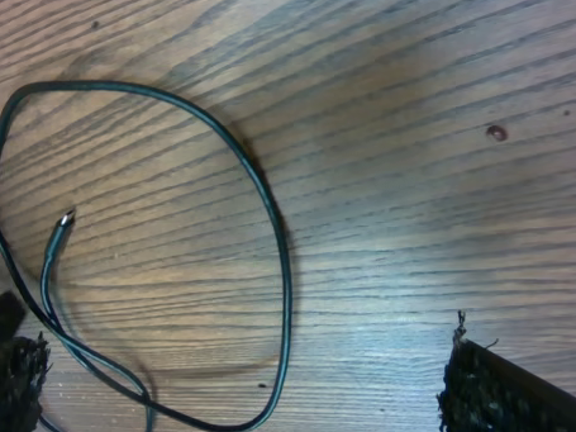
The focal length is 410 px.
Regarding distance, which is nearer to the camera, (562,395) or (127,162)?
(562,395)

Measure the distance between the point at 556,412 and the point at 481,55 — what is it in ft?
0.438

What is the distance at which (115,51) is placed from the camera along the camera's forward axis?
0.183 m

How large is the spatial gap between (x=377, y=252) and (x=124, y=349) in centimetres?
17.7

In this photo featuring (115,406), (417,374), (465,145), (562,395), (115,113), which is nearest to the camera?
(562,395)

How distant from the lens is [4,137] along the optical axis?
212 millimetres

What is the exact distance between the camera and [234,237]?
21.3cm

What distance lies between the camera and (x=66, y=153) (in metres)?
0.210

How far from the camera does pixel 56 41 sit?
186mm

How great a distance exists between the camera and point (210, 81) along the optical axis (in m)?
0.182

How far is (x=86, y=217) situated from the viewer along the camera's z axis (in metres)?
0.225

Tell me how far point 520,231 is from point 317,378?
0.133 meters

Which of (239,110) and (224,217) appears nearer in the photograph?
(239,110)

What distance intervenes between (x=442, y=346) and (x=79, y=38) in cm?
23.4

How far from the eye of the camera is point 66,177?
0.217m

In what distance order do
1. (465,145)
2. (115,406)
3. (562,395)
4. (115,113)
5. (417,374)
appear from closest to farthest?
(562,395) < (465,145) < (115,113) < (417,374) < (115,406)

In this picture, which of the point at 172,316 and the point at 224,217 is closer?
the point at 224,217

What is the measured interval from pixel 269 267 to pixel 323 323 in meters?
0.043

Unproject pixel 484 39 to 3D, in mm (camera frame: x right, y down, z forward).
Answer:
(73, -66, 159)

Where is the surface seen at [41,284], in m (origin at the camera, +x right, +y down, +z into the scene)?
(-0.156, 0.044, 0.246)

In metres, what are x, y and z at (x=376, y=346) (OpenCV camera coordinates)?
(0.047, 0.069, 0.225)

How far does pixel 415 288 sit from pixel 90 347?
0.214 meters

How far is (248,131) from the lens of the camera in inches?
7.41
